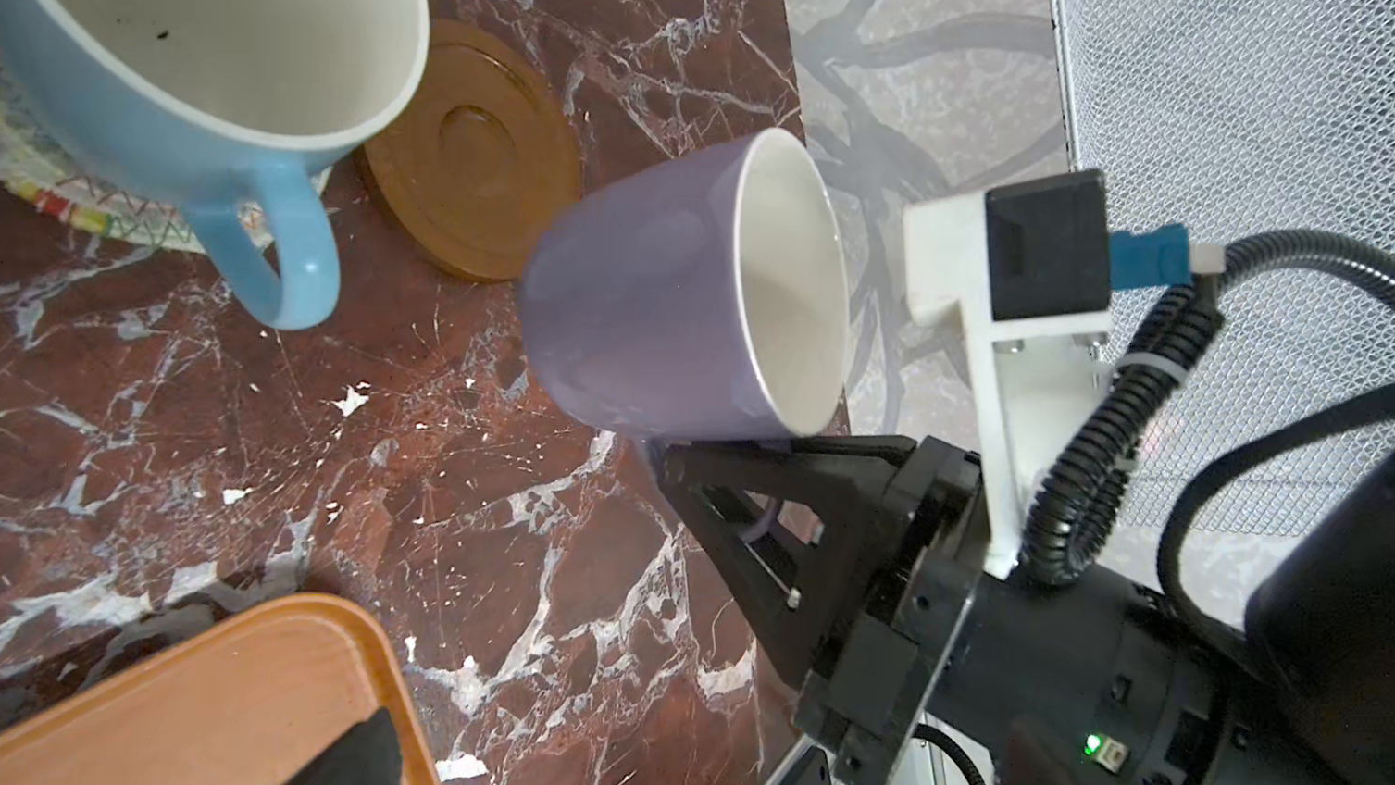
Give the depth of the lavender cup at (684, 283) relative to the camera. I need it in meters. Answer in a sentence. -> Looking through the camera, the lavender cup at (684, 283) is about 0.166 meters away.
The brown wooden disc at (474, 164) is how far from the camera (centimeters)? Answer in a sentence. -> Relative to the camera, the brown wooden disc at (474, 164) sits at a depth of 28.8 centimeters.
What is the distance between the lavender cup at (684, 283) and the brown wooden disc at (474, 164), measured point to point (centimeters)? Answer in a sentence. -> The straight-line distance between the lavender cup at (684, 283) and the brown wooden disc at (474, 164) is 17.3 centimeters.
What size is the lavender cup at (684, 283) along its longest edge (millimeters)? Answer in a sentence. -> Physically, the lavender cup at (684, 283) is about 115 millimeters in length.
